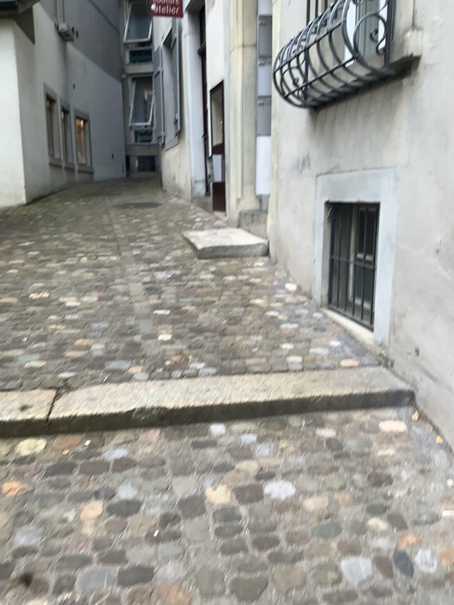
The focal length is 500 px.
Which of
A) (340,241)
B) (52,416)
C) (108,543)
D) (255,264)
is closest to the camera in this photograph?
(108,543)

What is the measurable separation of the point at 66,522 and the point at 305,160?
9.64 ft

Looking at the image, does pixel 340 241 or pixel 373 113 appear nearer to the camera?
pixel 373 113

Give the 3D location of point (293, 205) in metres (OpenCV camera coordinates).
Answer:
(0.53, -0.71, 3.98)

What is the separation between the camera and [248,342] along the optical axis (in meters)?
2.89

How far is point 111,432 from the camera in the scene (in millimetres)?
2162

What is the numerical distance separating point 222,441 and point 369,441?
63 cm

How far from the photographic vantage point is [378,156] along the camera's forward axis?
269 cm

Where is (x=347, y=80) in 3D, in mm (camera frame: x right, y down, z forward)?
(632, -1121, 2621)

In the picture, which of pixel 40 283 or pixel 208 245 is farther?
pixel 208 245

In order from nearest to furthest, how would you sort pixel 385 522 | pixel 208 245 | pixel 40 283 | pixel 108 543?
pixel 108 543 → pixel 385 522 → pixel 40 283 → pixel 208 245

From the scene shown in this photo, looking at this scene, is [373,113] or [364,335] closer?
[373,113]

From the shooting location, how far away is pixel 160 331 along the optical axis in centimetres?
299

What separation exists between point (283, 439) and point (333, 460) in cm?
23

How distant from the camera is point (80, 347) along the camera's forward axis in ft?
9.12

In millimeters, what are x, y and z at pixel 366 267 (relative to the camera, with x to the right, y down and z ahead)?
(903, -185, 3240)

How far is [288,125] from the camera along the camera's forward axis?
402 cm

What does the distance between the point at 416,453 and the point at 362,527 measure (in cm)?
49

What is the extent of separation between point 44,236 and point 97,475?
3.56 m

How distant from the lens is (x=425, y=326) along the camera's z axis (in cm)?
234

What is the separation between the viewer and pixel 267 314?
3.30m

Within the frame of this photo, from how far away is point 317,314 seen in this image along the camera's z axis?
3.38 meters

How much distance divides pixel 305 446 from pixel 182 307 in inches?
58.2
